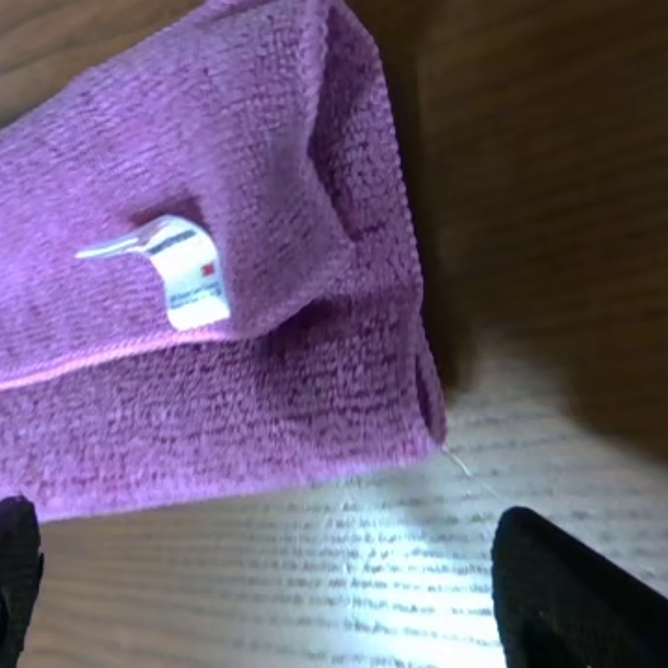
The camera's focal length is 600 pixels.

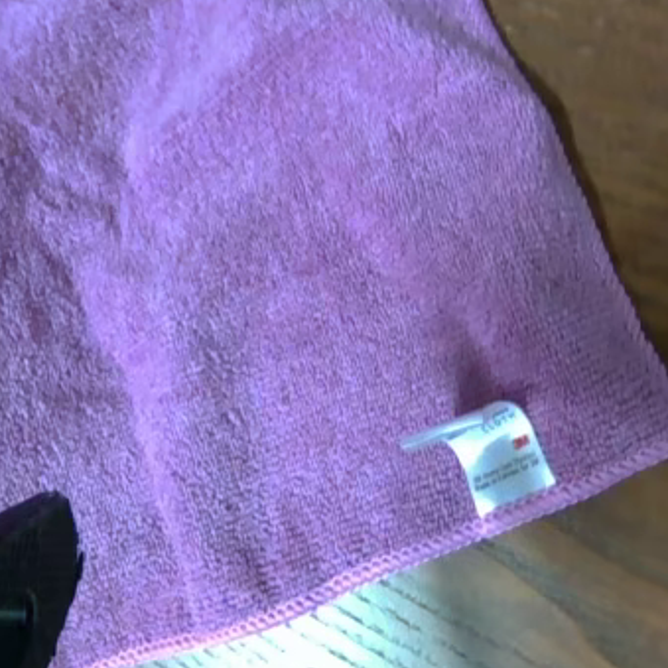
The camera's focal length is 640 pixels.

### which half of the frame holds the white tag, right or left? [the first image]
left

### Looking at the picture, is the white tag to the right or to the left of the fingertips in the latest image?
right

